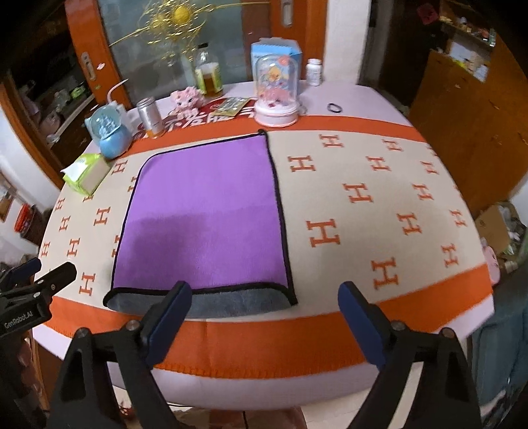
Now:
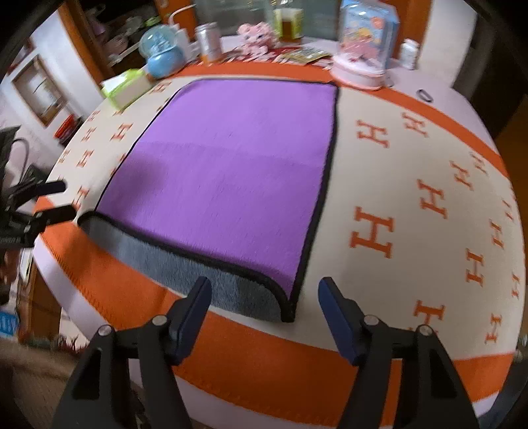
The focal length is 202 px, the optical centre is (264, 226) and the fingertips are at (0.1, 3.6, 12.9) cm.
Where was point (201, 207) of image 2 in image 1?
[207, 257]
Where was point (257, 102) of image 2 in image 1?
[210, 166]
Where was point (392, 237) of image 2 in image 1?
[337, 230]
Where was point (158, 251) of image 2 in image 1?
[194, 296]
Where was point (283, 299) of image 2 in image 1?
[286, 291]
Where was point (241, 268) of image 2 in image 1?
[252, 283]
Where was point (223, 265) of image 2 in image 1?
[241, 287]
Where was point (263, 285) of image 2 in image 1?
[271, 288]
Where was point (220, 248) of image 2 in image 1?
[233, 279]
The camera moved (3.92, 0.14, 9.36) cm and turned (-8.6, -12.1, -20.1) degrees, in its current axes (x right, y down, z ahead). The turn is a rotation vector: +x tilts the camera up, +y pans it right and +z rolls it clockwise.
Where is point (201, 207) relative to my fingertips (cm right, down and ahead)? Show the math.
Match in image 1: (207, 257)
Lens distortion: small
With the camera's turn undone = (207, 257) rotated by (8.6, 12.1, 20.1) degrees = (249, 213)
Parallax in x = 249 - 201 = 48 px
Pixels from centre = 249 - 264 = -15 px
Depth = (focal length * move right - pixels from centre * move ahead) / parallax = (202 * 3.92 - (-15) * 9.36) / 48 = (791.84 - (-140.4)) / 48 = 932.24 / 48 = 19.4 cm
Right of the camera: about -6.4 cm
Down from the camera: about -2.0 cm
Offset = (right, down, depth) - fingertips = (-6.4, -2.0, 19.4) - (0.1, 3.6, 12.9) = (-6.5, -5.6, 6.5) cm
Is that point where the fingertips would close? no
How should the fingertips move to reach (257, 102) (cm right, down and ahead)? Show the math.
Match in image 1: (210, 166)
Lens distortion: too large to triangulate
Depth: about 25.8 cm
Right of the camera: about -1.0 cm
Down from the camera: about -18.5 cm
Offset = (right, down, depth) - fingertips = (-1.0, -18.5, 25.8) - (0.1, 3.6, 12.9) = (-1.1, -22.1, 12.9) cm
Is that point where the fingertips would close? no
